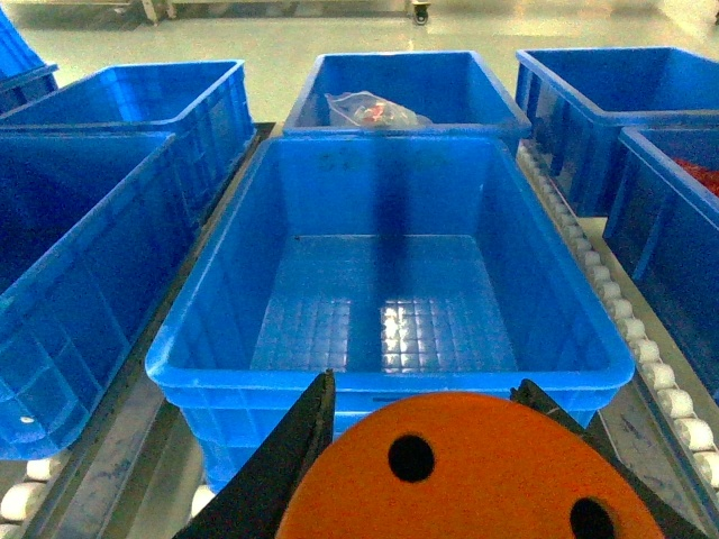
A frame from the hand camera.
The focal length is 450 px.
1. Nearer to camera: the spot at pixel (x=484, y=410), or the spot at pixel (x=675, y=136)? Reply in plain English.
The spot at pixel (x=484, y=410) is in front.
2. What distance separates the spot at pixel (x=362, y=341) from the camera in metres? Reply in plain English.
About 0.536 metres from the camera.
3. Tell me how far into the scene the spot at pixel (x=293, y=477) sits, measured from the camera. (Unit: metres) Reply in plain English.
I'd say 0.070 metres.
